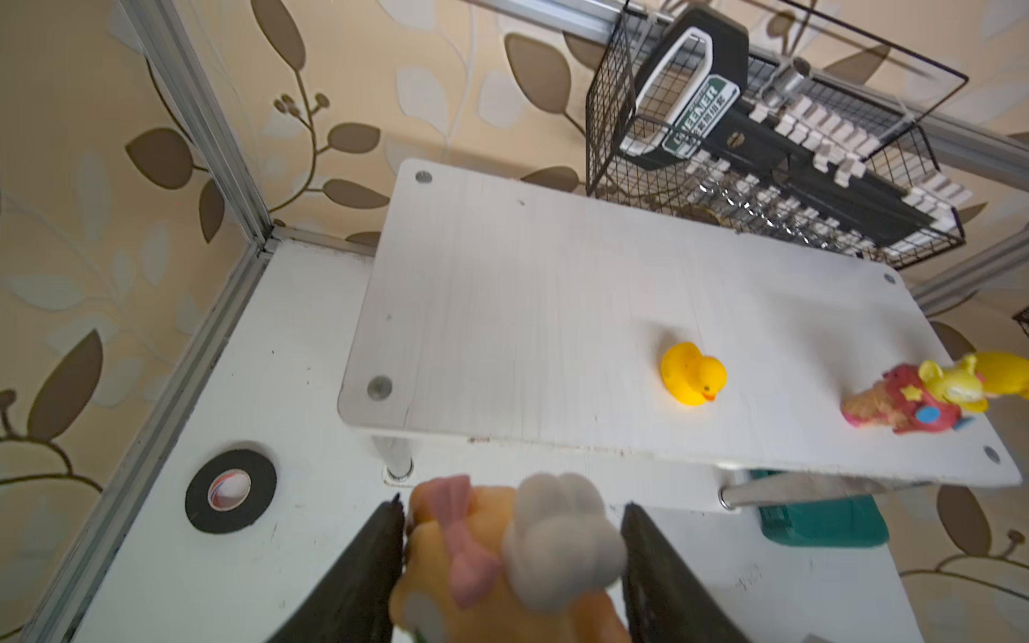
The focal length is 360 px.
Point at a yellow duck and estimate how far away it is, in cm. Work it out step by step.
Position in the image: (694, 376)
Endpoints: (676, 398), (704, 355)
Apparent span = sqrt((704 - 676)**2 + (398 - 355)**2) = 51 px
Physical span ~ 3.1 cm
Distance = focal length * physical span / apparent span = 360 * 3.1 / 51 = 21.9 cm
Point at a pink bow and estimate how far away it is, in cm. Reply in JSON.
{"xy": [448, 492], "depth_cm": 8.7}
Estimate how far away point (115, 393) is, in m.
0.442
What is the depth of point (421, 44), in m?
0.404
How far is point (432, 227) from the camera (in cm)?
25.5
